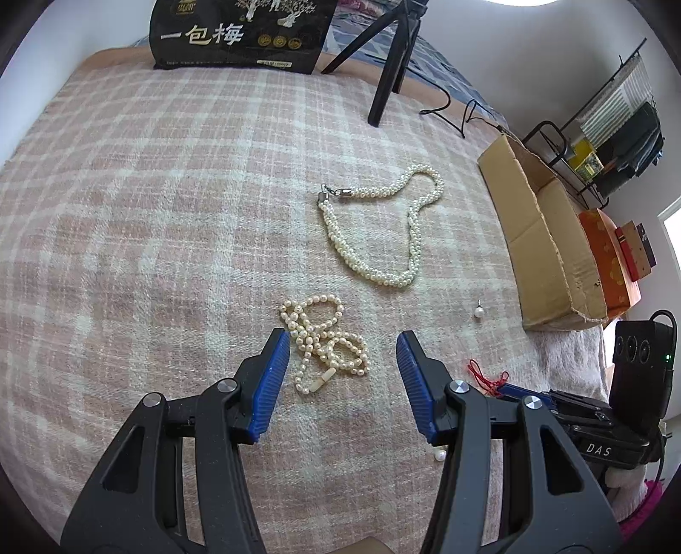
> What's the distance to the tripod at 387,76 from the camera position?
About 245 mm
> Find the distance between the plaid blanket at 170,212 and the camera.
About 147 mm
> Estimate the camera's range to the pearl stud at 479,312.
About 200 mm
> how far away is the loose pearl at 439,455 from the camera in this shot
About 138 mm
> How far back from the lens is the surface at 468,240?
About 237 mm
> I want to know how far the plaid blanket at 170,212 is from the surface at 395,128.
About 263 mm
